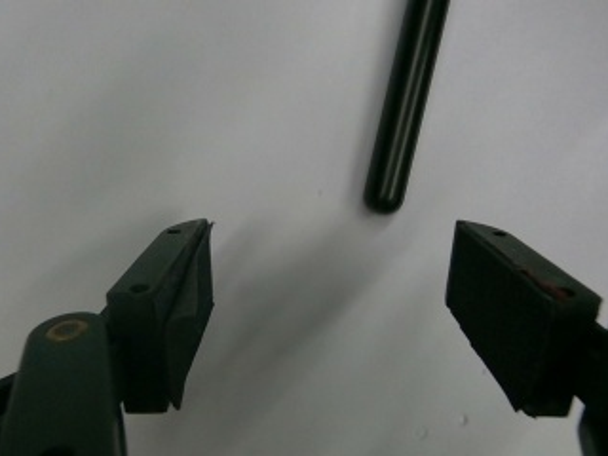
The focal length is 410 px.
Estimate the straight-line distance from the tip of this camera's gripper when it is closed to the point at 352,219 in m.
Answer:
0.019

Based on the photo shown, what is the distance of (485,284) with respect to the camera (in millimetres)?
85

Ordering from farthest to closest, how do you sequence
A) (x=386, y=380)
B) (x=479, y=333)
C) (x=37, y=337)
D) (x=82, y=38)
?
(x=386, y=380) > (x=82, y=38) > (x=479, y=333) > (x=37, y=337)

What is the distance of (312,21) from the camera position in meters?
0.121

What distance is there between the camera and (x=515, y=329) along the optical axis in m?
0.075

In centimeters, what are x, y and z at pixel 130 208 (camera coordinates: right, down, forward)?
(-4.9, -0.6, 11.4)

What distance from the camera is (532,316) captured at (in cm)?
7.1

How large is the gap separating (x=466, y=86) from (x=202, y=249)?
3.89 inches

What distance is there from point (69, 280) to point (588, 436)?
0.119 meters

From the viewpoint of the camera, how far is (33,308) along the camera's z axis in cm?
11.0

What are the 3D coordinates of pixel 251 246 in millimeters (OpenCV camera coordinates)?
(-15, 5, 121)

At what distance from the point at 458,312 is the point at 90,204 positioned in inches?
3.90

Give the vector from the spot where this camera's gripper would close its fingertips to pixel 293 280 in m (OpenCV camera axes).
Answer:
(-0.009, 0.008, 0.011)

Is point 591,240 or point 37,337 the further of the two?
point 591,240

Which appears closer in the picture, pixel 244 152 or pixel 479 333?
pixel 479 333

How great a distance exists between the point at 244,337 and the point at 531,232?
0.332 ft

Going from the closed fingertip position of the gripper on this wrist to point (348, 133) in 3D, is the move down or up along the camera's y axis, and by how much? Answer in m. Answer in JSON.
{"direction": "up", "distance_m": 0.036}

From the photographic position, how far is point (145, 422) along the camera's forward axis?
4.64 inches

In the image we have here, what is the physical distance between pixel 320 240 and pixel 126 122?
0.212 feet

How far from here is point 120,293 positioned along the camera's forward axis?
63 millimetres

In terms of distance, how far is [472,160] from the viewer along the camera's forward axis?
134 millimetres

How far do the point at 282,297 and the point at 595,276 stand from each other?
0.112 meters

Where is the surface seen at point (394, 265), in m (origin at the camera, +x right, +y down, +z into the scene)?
(0.028, 0.012, 0.131)

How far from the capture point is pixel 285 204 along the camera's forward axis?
0.403 feet

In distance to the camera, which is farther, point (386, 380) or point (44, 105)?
point (386, 380)

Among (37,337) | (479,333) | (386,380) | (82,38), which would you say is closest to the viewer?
(37,337)

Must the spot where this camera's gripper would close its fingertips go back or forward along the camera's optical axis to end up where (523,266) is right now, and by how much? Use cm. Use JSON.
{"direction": "back", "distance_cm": 3.8}
